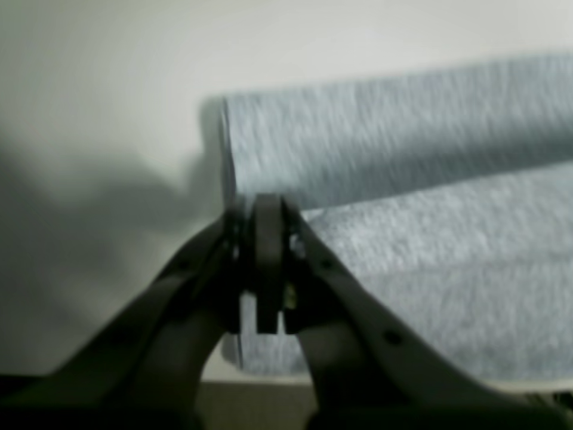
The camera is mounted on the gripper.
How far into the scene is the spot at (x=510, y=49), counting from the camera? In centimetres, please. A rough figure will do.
17 cm
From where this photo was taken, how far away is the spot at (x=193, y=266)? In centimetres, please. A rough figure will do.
8 cm
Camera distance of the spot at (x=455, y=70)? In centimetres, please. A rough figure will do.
17 cm
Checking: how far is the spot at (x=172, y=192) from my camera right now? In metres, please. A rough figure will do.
0.21 m
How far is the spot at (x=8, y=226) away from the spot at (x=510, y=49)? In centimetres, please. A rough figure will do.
33 cm
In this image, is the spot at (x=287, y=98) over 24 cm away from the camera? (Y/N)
N
